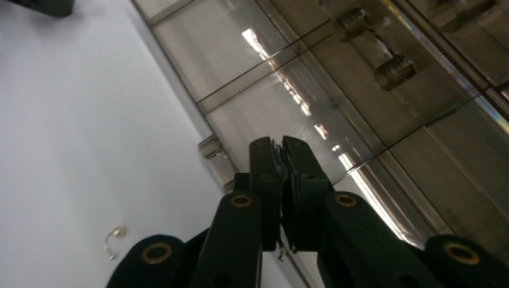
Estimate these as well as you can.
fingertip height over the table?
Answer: I'd estimate 3.3 cm.
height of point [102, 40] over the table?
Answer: It's 0.0 cm up.
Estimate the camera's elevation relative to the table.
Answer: The camera is at 14.4 cm.
